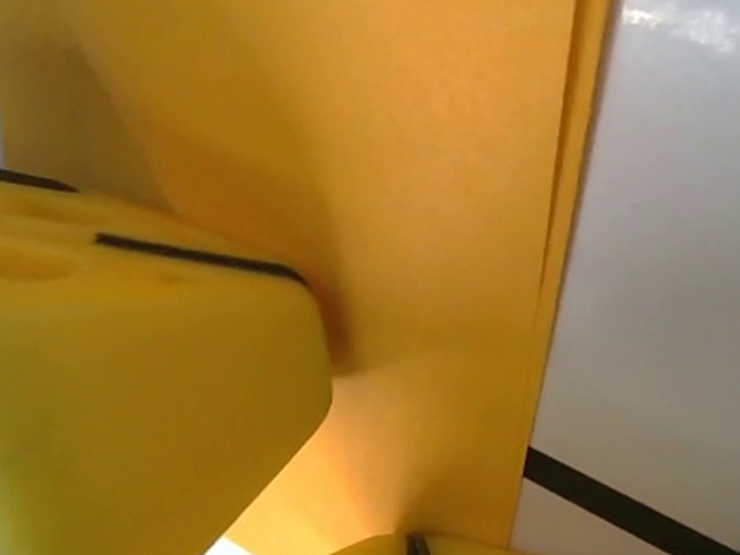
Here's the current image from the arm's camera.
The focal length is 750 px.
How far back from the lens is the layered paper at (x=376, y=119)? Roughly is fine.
roughly 3 inches
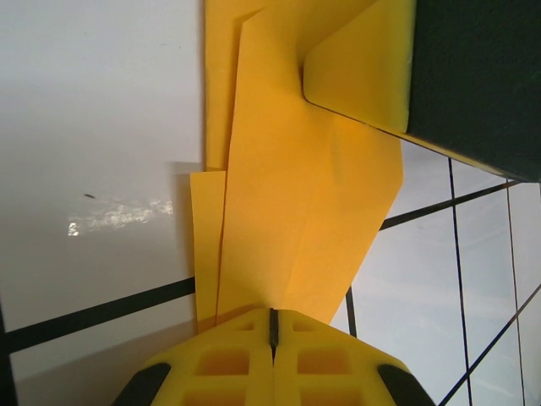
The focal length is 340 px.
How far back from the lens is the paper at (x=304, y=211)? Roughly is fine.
roughly 4 inches
